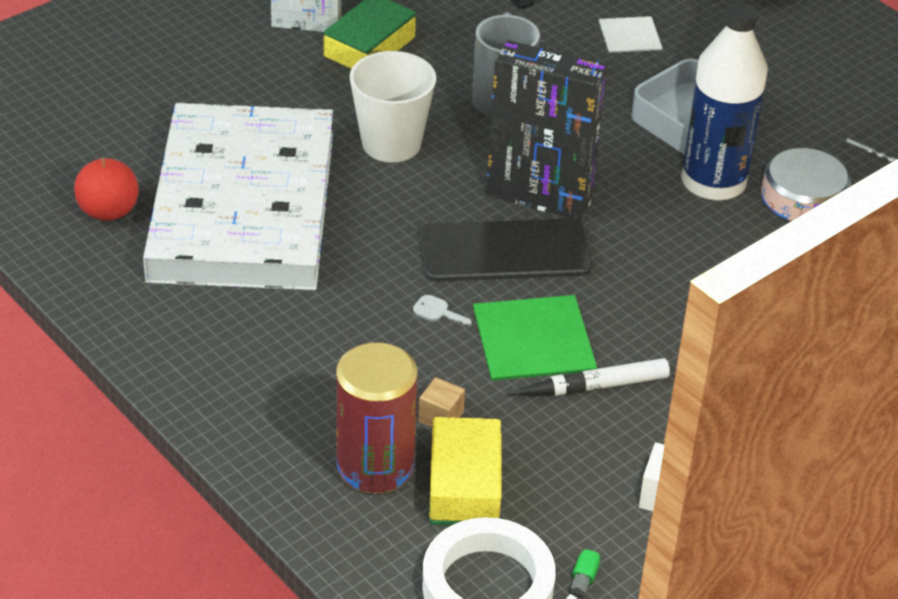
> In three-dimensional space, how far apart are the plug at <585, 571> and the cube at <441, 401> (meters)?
0.21
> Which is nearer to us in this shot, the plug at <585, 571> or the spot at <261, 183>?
plug at <585, 571>
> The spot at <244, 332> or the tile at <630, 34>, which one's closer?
spot at <244, 332>
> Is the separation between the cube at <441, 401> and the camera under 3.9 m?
Yes
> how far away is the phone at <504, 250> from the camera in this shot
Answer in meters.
1.88
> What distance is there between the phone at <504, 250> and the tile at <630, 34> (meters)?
0.40
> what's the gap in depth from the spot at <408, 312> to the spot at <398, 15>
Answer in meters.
0.29
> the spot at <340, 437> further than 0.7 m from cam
Yes
